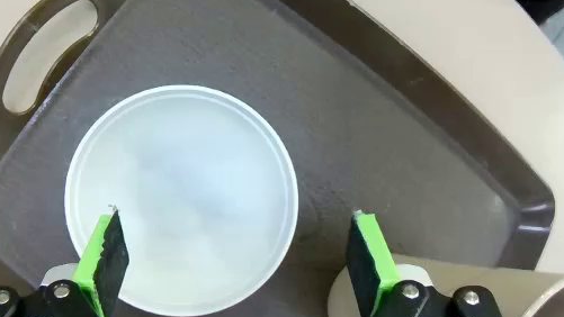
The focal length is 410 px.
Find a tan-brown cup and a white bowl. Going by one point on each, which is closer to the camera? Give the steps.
Tan-brown cup: at (513, 286), depth: about 11.3 cm
White bowl: at (186, 189), depth: about 23.1 cm
Compare the depths: 11.3 < 23.1
Answer: tan-brown cup
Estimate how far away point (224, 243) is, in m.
0.221
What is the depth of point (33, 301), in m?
0.089
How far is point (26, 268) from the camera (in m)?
0.221
